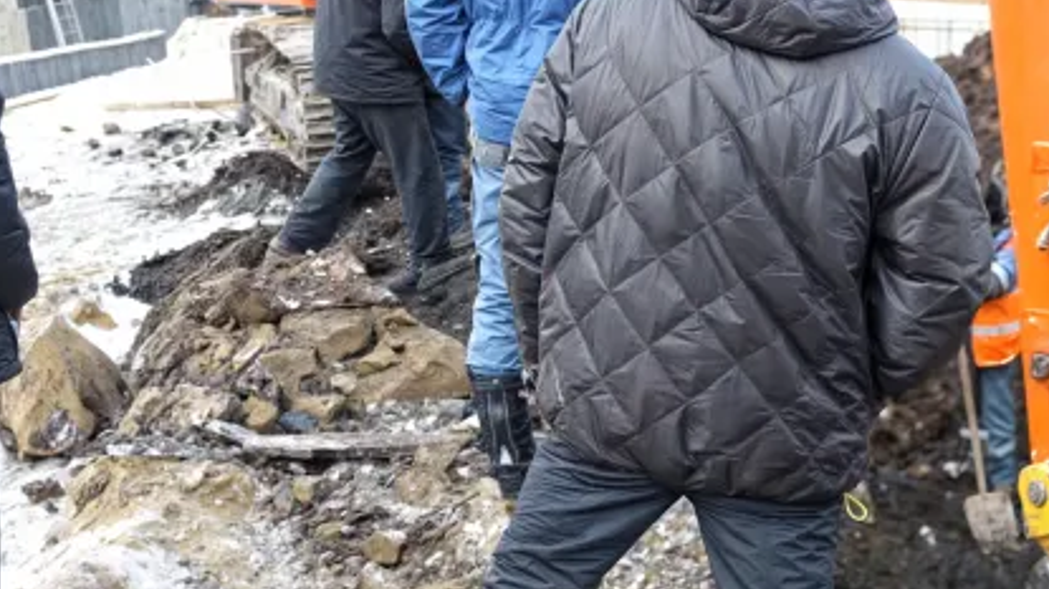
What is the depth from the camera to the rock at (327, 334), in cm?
551.8
